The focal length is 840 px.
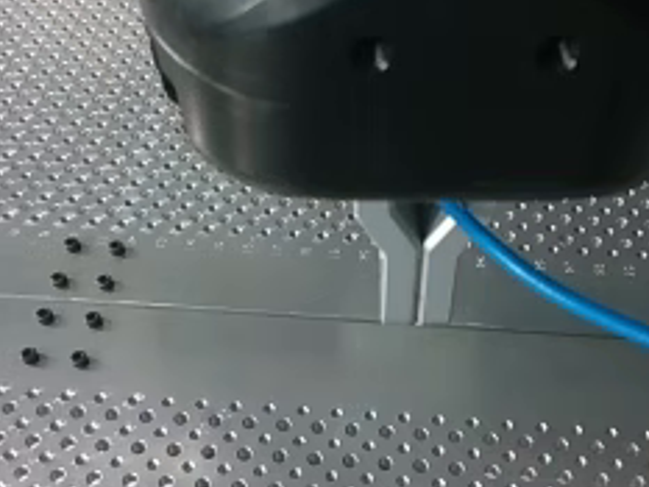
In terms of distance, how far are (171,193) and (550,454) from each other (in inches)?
12.54

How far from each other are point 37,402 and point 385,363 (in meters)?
0.207

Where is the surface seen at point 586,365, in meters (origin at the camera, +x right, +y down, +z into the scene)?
(0.161, 0.076, 0.515)

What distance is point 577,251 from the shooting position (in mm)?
578

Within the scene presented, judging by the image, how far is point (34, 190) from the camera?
0.618 meters

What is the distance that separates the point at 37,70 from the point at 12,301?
24.3 cm

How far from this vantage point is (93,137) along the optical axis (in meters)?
0.656

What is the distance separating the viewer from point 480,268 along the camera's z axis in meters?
0.568

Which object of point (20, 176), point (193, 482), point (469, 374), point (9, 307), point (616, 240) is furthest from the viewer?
point (20, 176)

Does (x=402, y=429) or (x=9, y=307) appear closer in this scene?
(x=402, y=429)

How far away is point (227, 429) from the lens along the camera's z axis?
488 mm

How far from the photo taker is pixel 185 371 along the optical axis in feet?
1.691

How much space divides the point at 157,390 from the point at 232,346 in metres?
0.053

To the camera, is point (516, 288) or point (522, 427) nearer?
point (522, 427)

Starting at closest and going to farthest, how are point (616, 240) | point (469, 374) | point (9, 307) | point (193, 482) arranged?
1. point (193, 482)
2. point (469, 374)
3. point (9, 307)
4. point (616, 240)

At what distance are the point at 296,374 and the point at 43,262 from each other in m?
0.192

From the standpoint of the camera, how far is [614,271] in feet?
1.857

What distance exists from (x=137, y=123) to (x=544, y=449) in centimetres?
39.2

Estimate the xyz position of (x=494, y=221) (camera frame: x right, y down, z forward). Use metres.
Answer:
(0.121, -0.016, 0.597)

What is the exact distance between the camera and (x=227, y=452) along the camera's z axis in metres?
0.479

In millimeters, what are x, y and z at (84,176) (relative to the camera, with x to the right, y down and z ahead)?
(-175, -49, 628)

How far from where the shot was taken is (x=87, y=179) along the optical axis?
627 millimetres

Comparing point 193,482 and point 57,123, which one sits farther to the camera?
point 57,123
